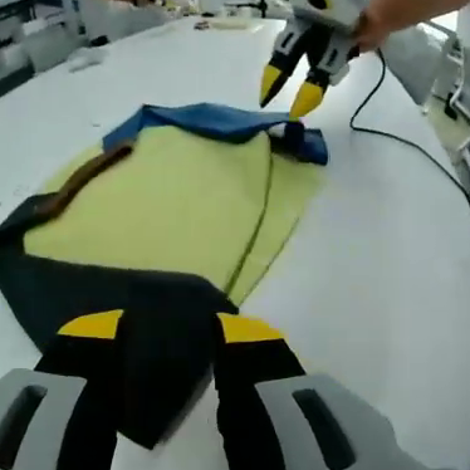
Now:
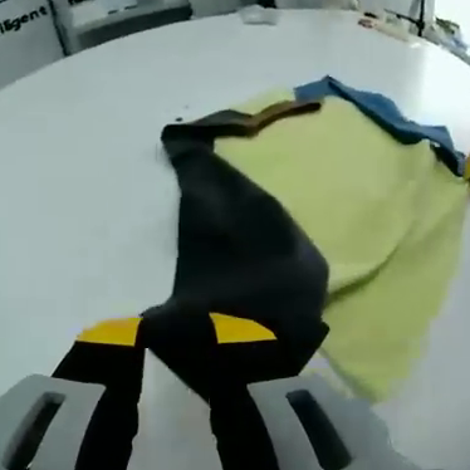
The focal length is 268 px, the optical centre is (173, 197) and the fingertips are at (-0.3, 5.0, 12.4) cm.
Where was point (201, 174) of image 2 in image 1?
[17, 279]
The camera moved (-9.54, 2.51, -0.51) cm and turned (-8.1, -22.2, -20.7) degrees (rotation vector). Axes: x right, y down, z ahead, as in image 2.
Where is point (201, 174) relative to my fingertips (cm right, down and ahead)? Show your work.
Same point in image 1: (17, 279)
Lens distortion: too large to triangulate
Depth by eye ~ 25.4 cm
Right of the camera = (x - centre x) * depth / focal length = (201 - 173) * 25.4 / 268 = 2.7 cm
Down from the camera = (y - centre y) * depth / focal length = (174 - 197) * 25.4 / 268 = -2.2 cm
From the fingertips = (right, down, depth) - fingertips = (2.7, -2.2, 25.4) - (-0.3, 5.0, 12.4) = (3.0, -7.2, 13.0) cm
Is that point where the fingertips would close? no
